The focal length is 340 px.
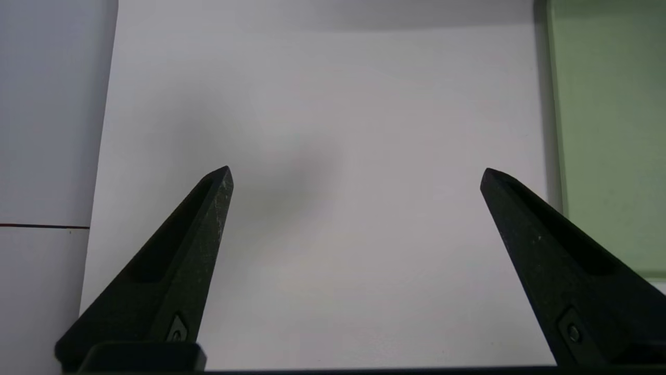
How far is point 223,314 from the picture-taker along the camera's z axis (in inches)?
11.60

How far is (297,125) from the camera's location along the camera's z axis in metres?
0.32

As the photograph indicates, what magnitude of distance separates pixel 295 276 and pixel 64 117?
26.1cm

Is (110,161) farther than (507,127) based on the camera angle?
Yes

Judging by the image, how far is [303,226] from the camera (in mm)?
300

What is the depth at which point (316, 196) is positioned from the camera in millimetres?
303

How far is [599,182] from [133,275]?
337 millimetres

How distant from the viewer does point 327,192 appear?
30.3 cm

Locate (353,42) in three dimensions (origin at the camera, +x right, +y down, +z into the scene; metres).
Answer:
(0.020, -0.142, 0.324)

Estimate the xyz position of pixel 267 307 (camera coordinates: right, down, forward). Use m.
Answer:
(-0.057, 0.102, 0.292)

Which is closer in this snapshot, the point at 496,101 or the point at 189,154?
the point at 496,101

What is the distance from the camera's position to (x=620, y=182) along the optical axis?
10.85 inches

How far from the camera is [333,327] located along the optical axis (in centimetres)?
28.3

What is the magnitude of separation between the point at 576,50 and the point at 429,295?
253 mm

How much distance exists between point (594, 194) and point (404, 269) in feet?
0.56

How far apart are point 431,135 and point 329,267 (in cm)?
14.8

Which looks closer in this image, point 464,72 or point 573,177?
point 573,177

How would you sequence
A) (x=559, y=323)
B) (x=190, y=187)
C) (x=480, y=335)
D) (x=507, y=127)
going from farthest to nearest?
1. (x=190, y=187)
2. (x=507, y=127)
3. (x=480, y=335)
4. (x=559, y=323)

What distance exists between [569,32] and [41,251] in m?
0.51

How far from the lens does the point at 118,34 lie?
35.5cm

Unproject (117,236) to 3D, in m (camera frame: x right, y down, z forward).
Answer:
(-0.204, 0.044, 0.317)

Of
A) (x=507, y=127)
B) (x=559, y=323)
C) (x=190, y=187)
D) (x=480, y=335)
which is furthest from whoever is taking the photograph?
(x=190, y=187)

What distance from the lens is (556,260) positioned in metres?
0.08
